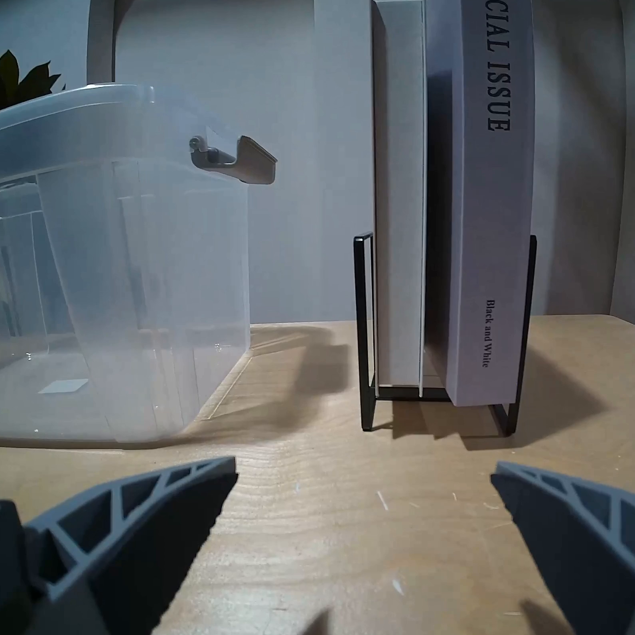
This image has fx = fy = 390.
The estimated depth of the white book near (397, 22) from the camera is 0.190 meters.
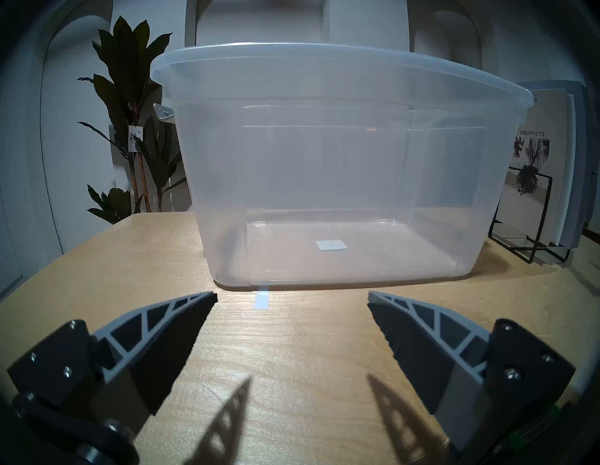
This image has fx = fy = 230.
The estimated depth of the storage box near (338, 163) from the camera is 0.199 meters.
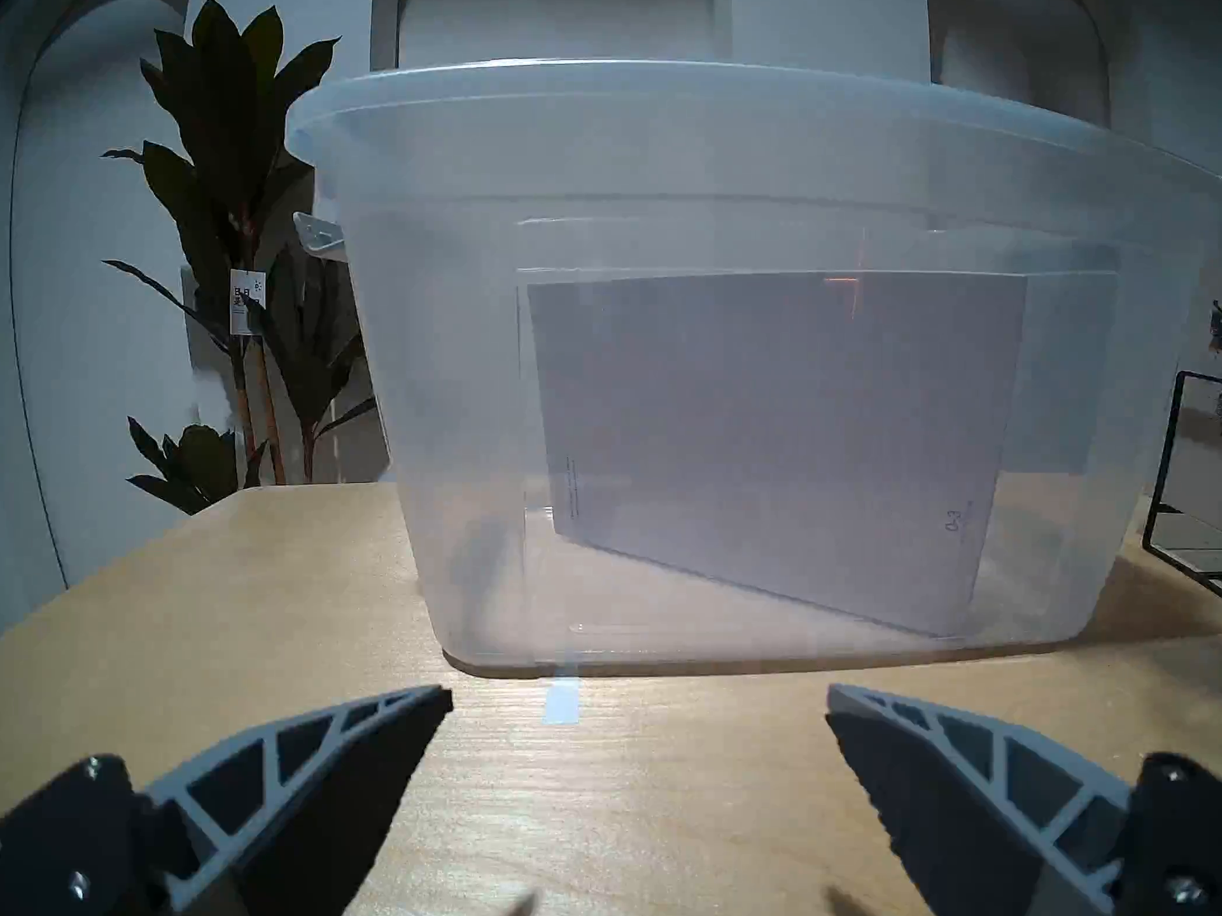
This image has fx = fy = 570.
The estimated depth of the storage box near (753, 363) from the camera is 0.199 meters.
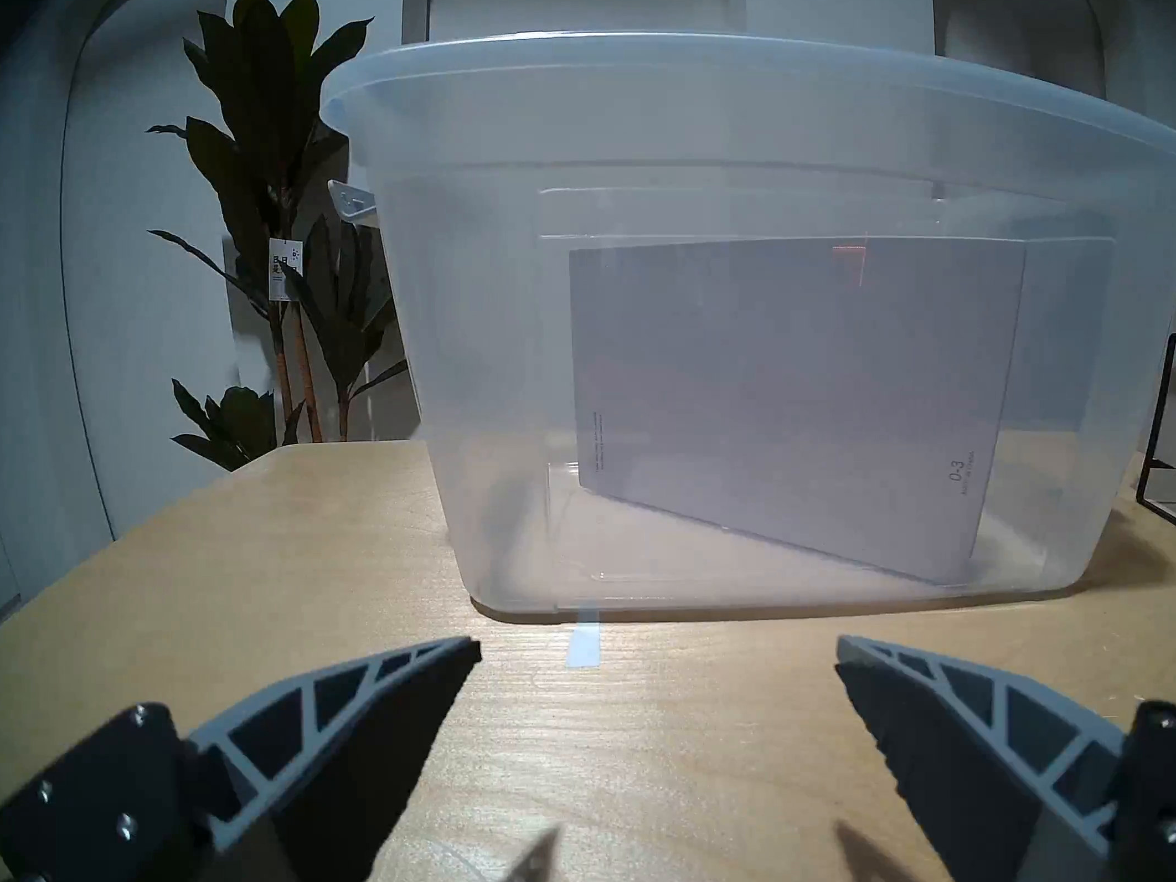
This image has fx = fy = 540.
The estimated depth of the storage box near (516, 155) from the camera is 0.166 meters.
